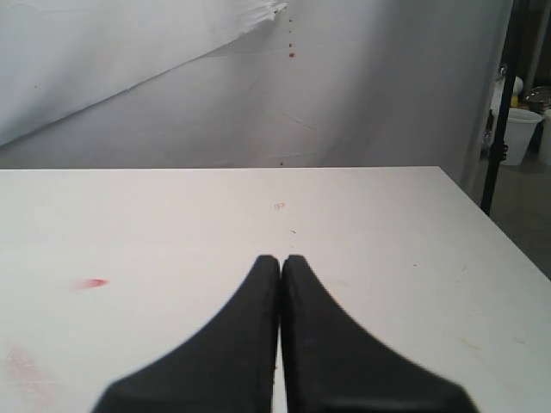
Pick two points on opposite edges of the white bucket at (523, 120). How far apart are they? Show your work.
Physical size ≈ 36.1 cm
Opposite edges: (516, 164), (526, 110)
Size in the image = √((526 − 516)² + (164 − 110)²) = 55 px
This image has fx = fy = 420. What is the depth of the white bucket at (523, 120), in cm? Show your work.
Depth = focal length × physical size ÷ size in the image = 420 × 36.1 ÷ 55 = 275.7 cm
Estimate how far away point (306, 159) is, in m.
1.016
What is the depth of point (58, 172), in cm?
67.7
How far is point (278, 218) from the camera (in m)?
0.563
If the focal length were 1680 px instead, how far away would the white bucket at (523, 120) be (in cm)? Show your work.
Depth = focal length × physical size ÷ size in the image = 1680 × 36.1 ÷ 55 = 1102.7 cm
